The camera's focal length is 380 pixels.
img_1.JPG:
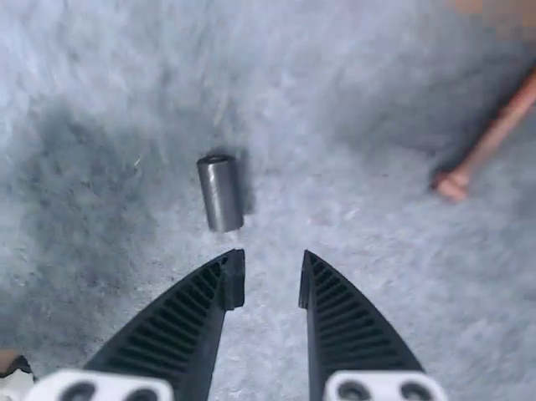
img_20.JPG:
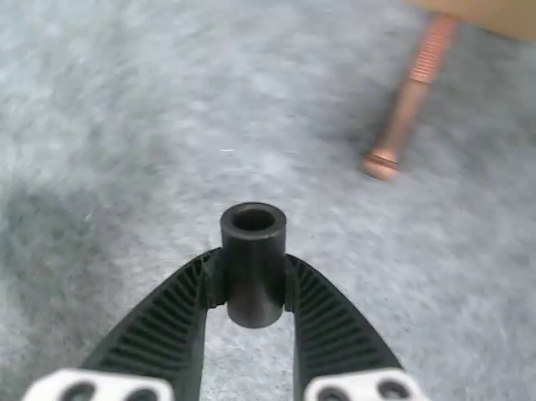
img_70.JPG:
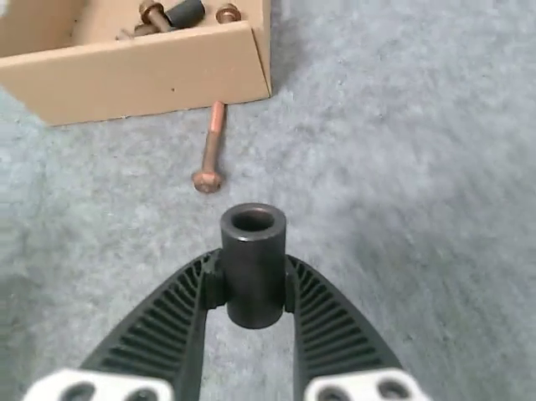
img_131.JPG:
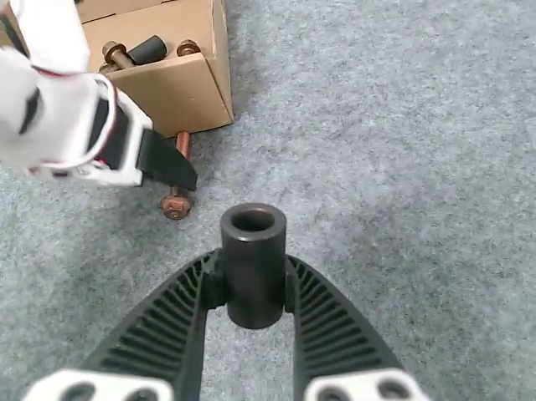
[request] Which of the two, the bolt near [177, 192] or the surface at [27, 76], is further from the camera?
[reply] bolt near [177, 192]
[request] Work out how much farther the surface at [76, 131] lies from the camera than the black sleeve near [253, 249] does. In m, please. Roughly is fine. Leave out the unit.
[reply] 0.07
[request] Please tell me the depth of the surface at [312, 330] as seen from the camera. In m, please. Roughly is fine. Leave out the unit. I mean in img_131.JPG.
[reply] 0.10
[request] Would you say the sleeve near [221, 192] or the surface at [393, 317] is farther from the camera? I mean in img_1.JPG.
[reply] surface at [393, 317]
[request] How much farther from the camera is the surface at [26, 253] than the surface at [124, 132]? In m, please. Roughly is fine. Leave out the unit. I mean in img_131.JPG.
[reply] 0.07
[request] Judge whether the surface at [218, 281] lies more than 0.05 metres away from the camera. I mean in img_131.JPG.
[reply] Yes
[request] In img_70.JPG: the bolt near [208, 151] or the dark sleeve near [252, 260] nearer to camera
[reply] dark sleeve
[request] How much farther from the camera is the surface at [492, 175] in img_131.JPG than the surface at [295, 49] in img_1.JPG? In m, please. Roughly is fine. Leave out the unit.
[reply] 0.07
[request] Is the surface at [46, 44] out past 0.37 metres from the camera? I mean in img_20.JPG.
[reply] No
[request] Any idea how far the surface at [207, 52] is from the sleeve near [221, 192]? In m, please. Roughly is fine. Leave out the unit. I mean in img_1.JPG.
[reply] 0.06
